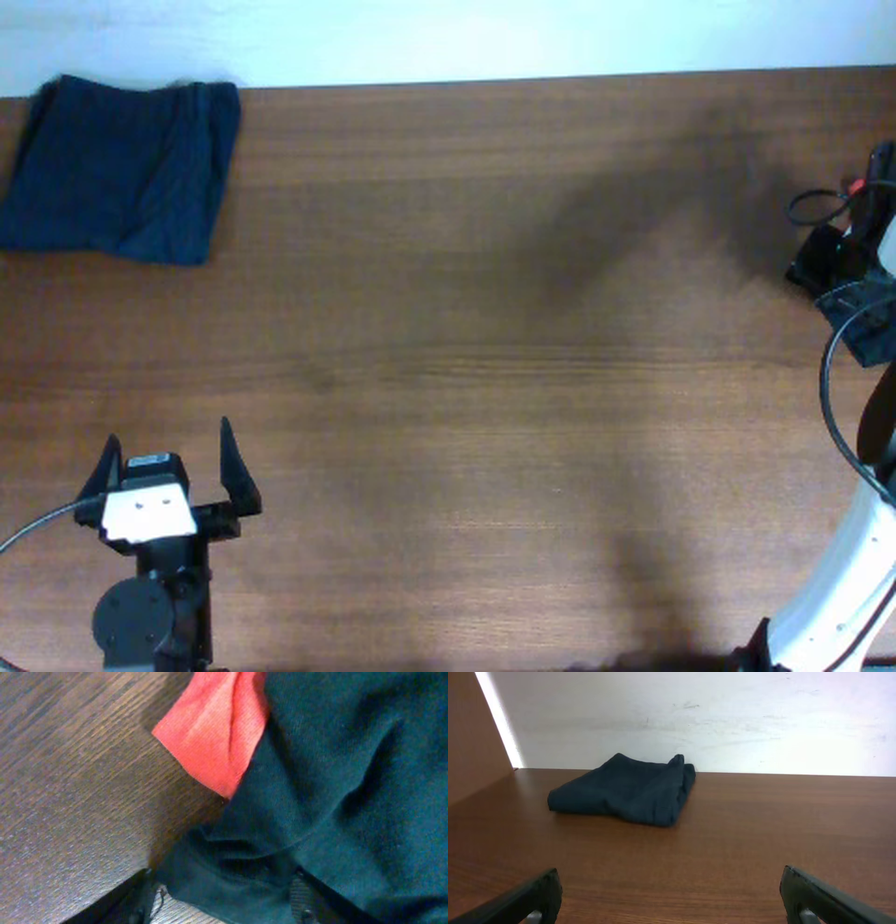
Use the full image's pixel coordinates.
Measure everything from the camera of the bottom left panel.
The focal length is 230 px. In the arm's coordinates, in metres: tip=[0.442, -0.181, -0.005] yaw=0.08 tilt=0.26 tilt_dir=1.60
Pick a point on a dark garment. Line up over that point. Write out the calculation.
Dark garment: at (336, 777)
Going straight down, the gripper lands at: (221, 880)
Offset right in the picture ≈ 0.037 m
Offset up in the picture ≈ 0.044 m
Picture right, in the arm's axes = (cos(yaw), sin(yaw)) = (cos(0.08), sin(0.08)) = (0.997, 0.080)
Picture up, in the arm's axes = (-sin(yaw), cos(yaw)) = (-0.080, 0.997)
Move = offset right · picture right + offset up · picture up = 0.037 · (0.997, 0.080) + 0.044 · (-0.080, 0.997) = (0.033, 0.047) m
New position = tip + move = (0.442, -0.181) + (0.033, 0.047) = (0.475, -0.134) m
Length of the move = √(0.033² + 0.047²) = 0.057 m
Lined up already (within 0.02 m)? 0.057 ≥ 0.02, so no
